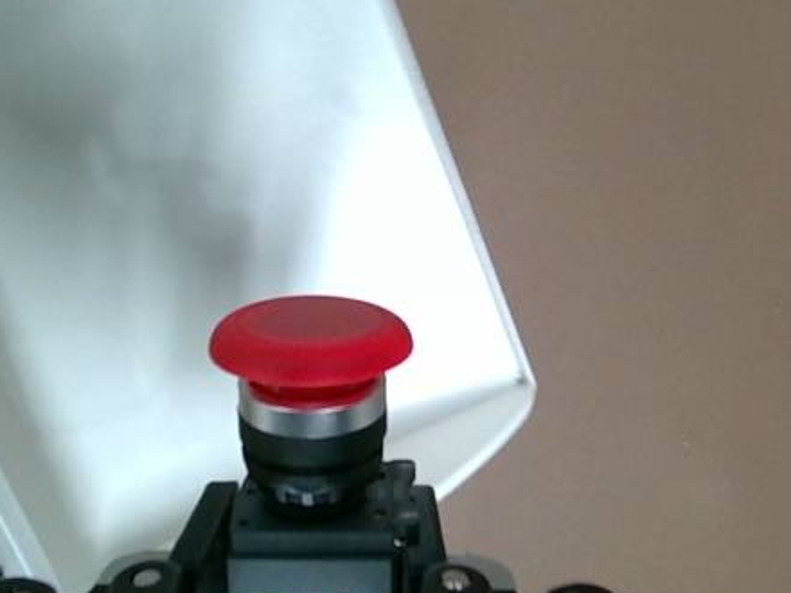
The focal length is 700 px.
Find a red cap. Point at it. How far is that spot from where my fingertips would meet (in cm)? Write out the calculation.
Where the fingertips would meet: at (323, 527), depth ~ 16.4 cm
Red cap: at (306, 351), depth ~ 12.6 cm
Forward = object depth - fingertip depth = 12.6 - 16.4 = -3.8 cm
Right of the fingertips ~ -0.1 cm
Down from the fingertips ~ -4.6 cm
Straight-line distance = sqrt(forward**2 + right**2 + down**2) = sqrt((-3.8)**2 + (-0.1)**2 + (-4.6)**2) = 6.0 cm
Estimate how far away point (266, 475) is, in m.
0.131
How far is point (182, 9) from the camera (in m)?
0.270
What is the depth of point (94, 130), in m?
0.272
